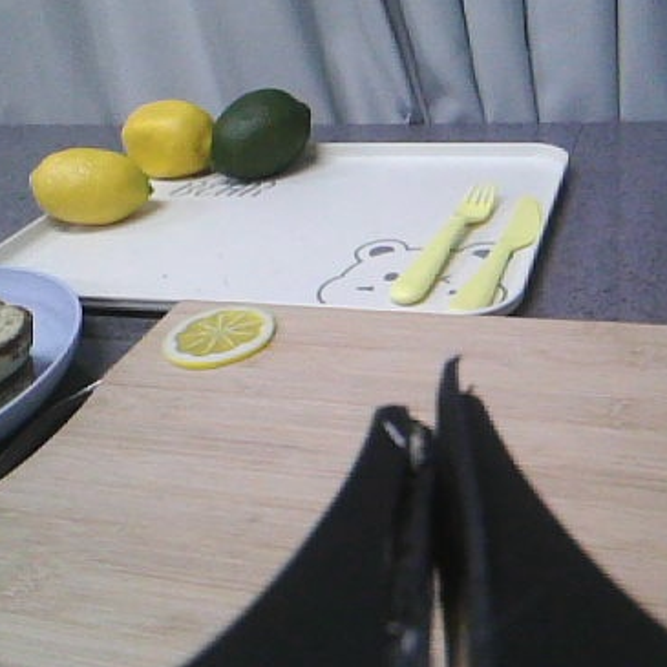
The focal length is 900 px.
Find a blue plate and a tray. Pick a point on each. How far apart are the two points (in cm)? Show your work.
Blue plate: pixel (57, 309), depth ≈ 52.4 cm
Tray: pixel (320, 234), depth ≈ 62.7 cm
Gap across the image ≈ 14.7 cm
Depth gap = 62.7 − 52.4 = 10.3 cm
Straight-line distance = √(gap across the image² + depth gap²) = √(14.7² + 10.3²) = 17.9 cm
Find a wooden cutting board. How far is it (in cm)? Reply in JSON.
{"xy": [110, 556], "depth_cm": 34.4}
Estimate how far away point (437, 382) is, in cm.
42.4
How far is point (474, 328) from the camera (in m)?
0.465
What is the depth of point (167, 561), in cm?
33.9
